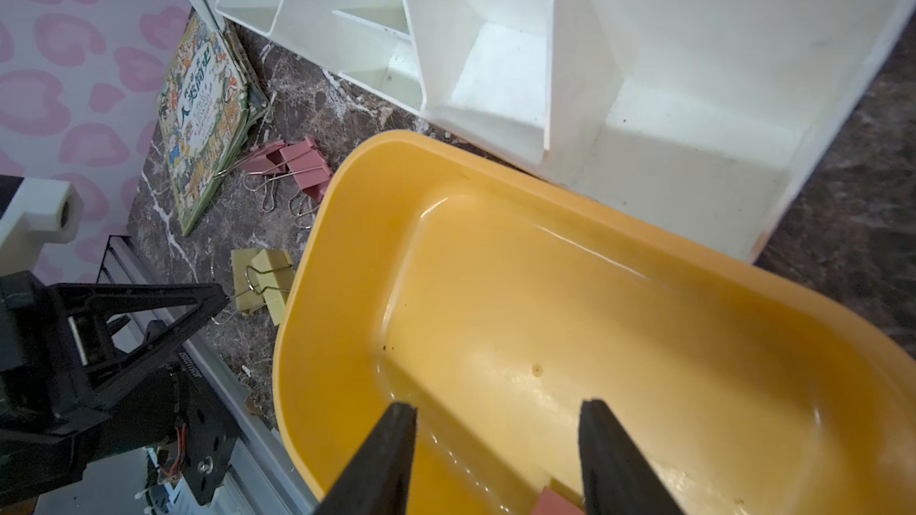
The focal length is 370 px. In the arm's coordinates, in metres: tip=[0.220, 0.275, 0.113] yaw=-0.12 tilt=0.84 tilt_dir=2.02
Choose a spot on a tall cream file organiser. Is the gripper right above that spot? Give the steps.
Tall cream file organiser: pixel (663, 79)
Where the gripper would land: (598, 367)
Gap right in the image ≈ 0.040 m
Gap up in the image ≈ 0.121 m
Image right, in the arm's axes = (cos(yaw), sin(yaw)) = (cos(-0.12), sin(-0.12)) = (0.993, -0.120)
Image up, in the arm's axes = (-sin(yaw), cos(yaw)) = (0.120, 0.993)
Move = gap right × image right + gap up × image up = 0.040 × (0.993, -0.120) + 0.121 × (0.120, 0.993) = (0.054, 0.115) m
New position = tip + move = (0.220, 0.275) + (0.054, 0.115) = (0.274, 0.390) m
Distance to move = √(0.054² + 0.115²) = 0.127 m
Lined up (within 0.02 m)? 0.127 ≥ 0.02, so no
